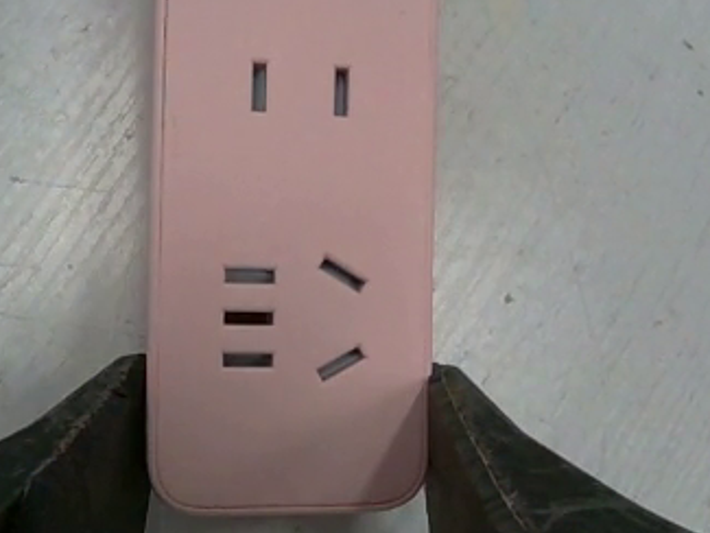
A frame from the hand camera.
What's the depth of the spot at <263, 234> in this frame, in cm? It's 13.1 cm away.
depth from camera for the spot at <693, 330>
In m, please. It's roughly 0.186 m from the lens.
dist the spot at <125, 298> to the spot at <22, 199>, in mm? About 25 mm apart.
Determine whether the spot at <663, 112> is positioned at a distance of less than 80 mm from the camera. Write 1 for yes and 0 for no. 0
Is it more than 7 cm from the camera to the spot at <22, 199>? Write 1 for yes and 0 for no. 1
